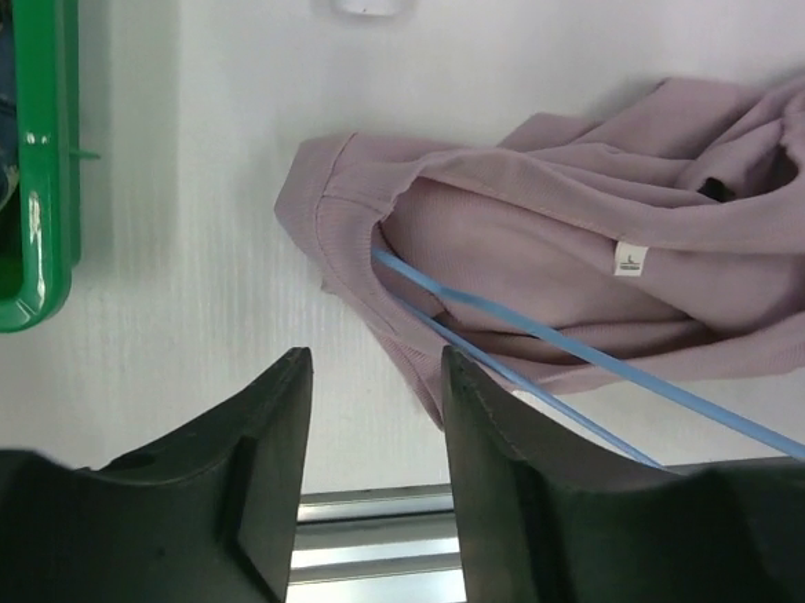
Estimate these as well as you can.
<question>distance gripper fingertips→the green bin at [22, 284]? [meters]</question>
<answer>About 0.122m straight-line.</answer>
